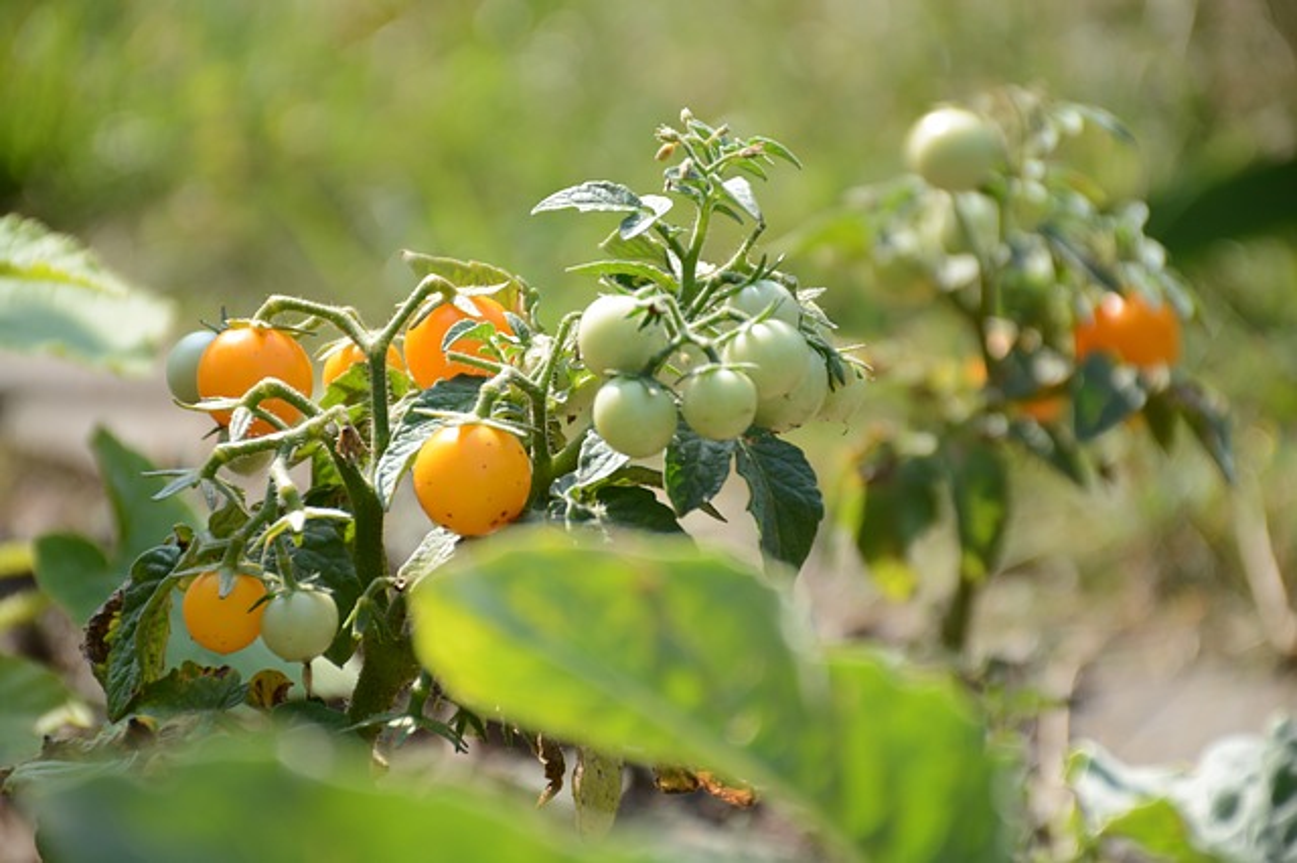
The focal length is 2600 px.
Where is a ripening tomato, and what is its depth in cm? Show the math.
Pixel: (473, 479)
Endpoints: (414, 473), (529, 483)
Span in pixels = sqrt((529 - 414)^2 + (483 - 473)^2) = 115 px
True span: about 2.4 cm
Depth = focal length * true span / span in pixels = 2600 * 2.4 / 115 = 54.3 cm
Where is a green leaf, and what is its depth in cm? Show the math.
Pixel: (623, 647)
Endpoints: (416, 594), (809, 691)
Span in pixels = sqrt((809 - 416)^2 + (691 - 594)^2) = 405 px
True span: about 6.3 cm
Depth = focal length * true span / span in pixels = 2600 * 6.3 / 405 = 40.4 cm
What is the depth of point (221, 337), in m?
0.59
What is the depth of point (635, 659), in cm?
40.9
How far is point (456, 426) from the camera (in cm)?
55.0
